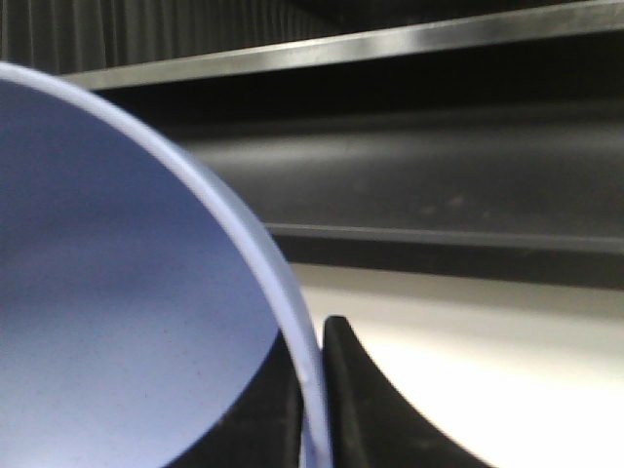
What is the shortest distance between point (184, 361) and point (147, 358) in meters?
0.012

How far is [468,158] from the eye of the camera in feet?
0.938

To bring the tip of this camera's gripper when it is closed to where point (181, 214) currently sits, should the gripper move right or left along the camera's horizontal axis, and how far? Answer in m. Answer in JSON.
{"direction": "left", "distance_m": 0.038}

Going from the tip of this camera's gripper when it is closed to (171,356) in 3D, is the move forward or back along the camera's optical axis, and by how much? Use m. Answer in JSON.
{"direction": "forward", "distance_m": 0.032}

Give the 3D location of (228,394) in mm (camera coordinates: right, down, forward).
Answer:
(-26, 51, 145)

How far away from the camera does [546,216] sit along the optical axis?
25.7cm

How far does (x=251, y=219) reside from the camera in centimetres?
10.0

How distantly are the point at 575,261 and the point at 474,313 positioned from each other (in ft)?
0.305

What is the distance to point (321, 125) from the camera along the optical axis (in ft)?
1.091

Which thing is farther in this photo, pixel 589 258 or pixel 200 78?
pixel 200 78

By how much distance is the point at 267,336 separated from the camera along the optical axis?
13.7 centimetres

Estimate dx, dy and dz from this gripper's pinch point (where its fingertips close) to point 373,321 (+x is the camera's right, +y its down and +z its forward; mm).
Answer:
(42, 40, 233)

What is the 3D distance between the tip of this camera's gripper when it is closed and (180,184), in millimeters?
57

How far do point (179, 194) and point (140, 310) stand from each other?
44 millimetres

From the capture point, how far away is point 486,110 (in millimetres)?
288

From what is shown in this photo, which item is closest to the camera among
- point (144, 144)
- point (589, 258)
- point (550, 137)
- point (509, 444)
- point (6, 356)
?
point (144, 144)

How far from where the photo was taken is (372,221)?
11.55 inches

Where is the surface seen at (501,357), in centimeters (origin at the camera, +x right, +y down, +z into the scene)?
(12.0, 8.6, 31.1)

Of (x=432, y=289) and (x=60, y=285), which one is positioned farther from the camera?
(x=432, y=289)

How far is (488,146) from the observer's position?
28.3 centimetres

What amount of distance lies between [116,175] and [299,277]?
25.8 cm

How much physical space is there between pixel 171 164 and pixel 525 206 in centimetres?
22.6

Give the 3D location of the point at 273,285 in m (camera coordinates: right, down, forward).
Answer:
(-0.008, 0.011, 0.086)

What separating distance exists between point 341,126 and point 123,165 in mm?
216

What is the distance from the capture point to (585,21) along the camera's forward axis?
225 millimetres

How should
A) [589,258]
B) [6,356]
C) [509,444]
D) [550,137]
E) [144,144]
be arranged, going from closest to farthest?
[144,144], [6,356], [589,258], [550,137], [509,444]
